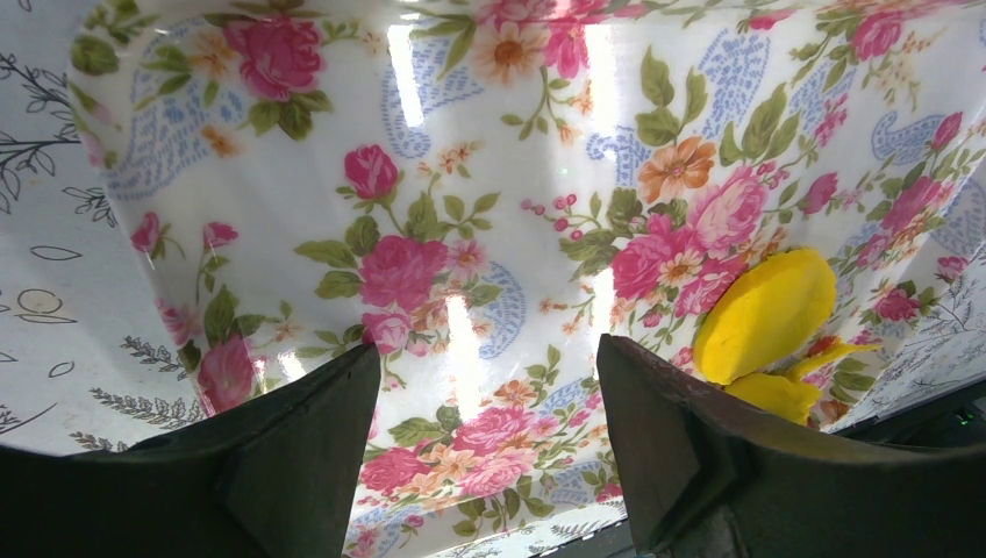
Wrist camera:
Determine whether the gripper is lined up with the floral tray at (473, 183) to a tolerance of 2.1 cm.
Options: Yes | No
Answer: No
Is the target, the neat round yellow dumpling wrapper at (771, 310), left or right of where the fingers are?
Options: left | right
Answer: right
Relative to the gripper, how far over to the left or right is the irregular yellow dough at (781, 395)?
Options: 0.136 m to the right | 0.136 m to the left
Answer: 0.136 m to the right
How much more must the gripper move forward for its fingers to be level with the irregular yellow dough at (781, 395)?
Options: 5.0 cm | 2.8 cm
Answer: 2.8 cm
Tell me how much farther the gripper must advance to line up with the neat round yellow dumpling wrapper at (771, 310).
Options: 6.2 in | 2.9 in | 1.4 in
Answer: 1.4 in
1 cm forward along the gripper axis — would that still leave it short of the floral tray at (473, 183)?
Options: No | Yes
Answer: Yes
